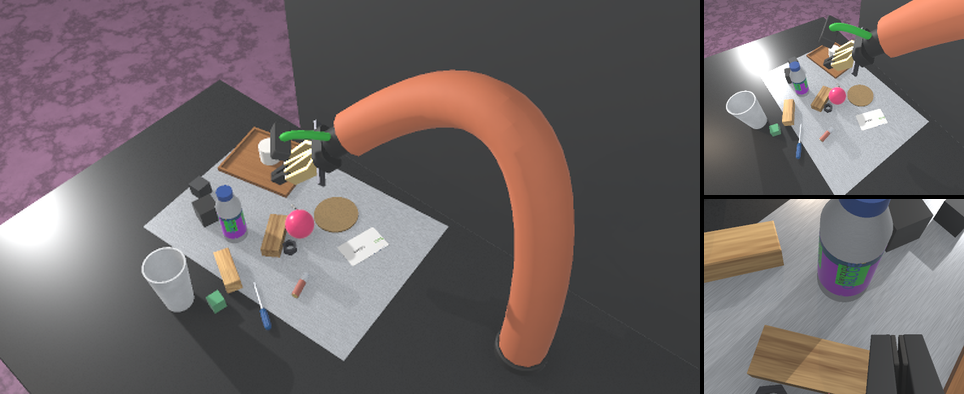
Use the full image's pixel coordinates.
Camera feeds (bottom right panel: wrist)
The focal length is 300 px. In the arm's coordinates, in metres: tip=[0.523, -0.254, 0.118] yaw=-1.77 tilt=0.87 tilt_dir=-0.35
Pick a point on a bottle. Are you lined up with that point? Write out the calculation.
Bottle: at (855, 230)
Spot straight below the gripper: (853, 386)
Error right in the picture ~ -0.011 m
Error up in the picture ~ 0.079 m
Picture right, in the arm's axes = (cos(yaw), sin(yaw)) = (cos(-1.77), sin(-1.77)) = (-0.198, -0.980)
Picture up, in the arm's axes = (-sin(yaw), cos(yaw)) = (0.980, -0.198)
Move = error right * picture right + error up * picture up = -0.011 * (-0.198, -0.980) + 0.079 * (0.980, -0.198) = (0.080, -0.005) m
New position = tip + move = (0.523, -0.254) + (0.080, -0.005) = (0.603, -0.259) m
Distance to move = sqrt(0.080**2 + (-0.005)**2) = 0.080 m
Lined up (within 0.02 m)? 0.080 >= 0.02, so no
